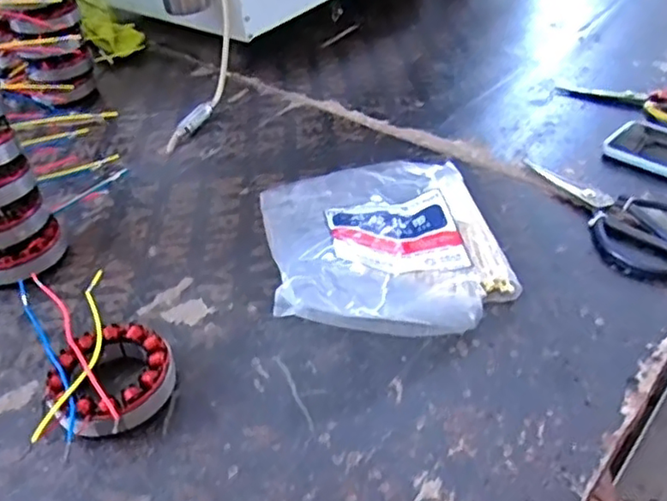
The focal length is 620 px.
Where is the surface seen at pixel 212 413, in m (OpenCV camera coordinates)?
(-0.087, 0.117, 0.444)

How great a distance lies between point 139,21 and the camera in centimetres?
98.9

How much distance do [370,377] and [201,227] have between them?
253 millimetres

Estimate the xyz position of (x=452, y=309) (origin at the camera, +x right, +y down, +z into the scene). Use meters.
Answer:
(0.093, 0.046, 0.484)

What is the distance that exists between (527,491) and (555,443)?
0.132ft

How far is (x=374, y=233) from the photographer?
0.55m

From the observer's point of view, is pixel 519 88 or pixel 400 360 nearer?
pixel 400 360

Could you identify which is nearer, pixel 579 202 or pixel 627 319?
pixel 627 319

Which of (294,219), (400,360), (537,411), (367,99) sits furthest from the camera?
(367,99)

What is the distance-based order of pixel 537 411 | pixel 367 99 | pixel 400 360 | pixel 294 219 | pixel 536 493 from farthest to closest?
pixel 367 99 → pixel 294 219 → pixel 400 360 → pixel 537 411 → pixel 536 493

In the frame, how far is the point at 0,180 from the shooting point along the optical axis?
529 millimetres

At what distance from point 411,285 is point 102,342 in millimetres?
243

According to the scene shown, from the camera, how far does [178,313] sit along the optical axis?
0.53m

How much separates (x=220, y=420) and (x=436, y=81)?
57.2cm

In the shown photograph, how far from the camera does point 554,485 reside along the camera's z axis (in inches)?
15.05

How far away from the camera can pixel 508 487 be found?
0.39 metres

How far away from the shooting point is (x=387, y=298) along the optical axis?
475 millimetres

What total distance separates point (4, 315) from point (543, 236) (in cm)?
48.6

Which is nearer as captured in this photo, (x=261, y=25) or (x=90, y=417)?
(x=90, y=417)

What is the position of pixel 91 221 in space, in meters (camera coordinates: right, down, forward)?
(-0.250, -0.030, 0.638)

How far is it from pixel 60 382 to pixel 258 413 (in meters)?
0.14

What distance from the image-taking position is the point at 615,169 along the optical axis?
25.49 inches

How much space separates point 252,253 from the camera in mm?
578
